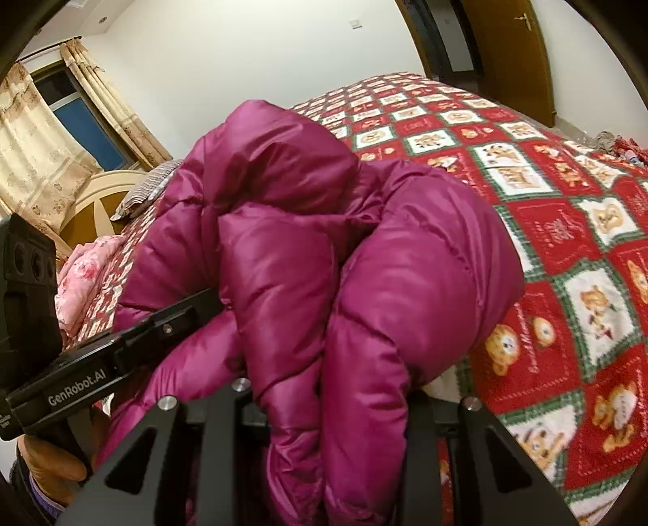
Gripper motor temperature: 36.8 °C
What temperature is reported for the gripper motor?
The reported gripper motor temperature is 36.8 °C.
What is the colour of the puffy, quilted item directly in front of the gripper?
The puffy, quilted item is magenta-purple.
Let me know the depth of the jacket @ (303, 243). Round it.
0.10 m
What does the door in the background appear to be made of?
Wood
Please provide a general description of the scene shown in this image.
The image shows a bedroom in which a gripper is positioned at a puffy, quilted garment above a bed. The bed is covered with a patterned spread featuring squares with teddy bears, and pillows lie near the headboard. A curtained window is on the left, and a door stands in the background.
